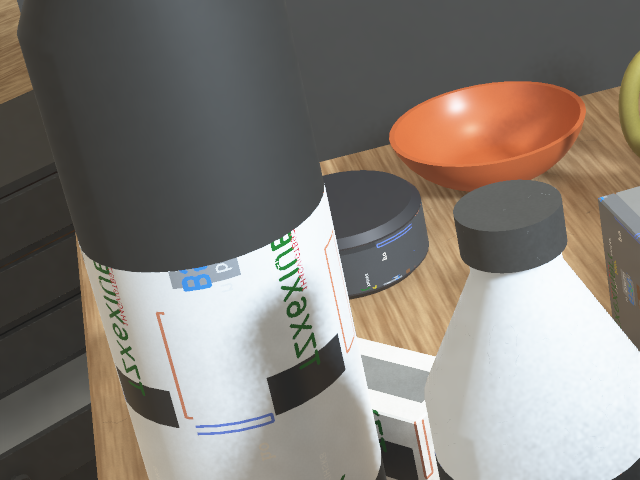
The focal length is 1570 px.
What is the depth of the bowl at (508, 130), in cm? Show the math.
True size ≈ 10.4 cm
Edges: (396, 153), (584, 116)
Size in the image = √((584 − 396)² + (153 − 116)²) = 192 px
Depth = focal length × true size ÷ size in the image = 1570 × 10.4 ÷ 192 = 85.0 cm
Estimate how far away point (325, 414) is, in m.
0.55
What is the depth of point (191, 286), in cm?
51.2
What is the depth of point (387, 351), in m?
0.67
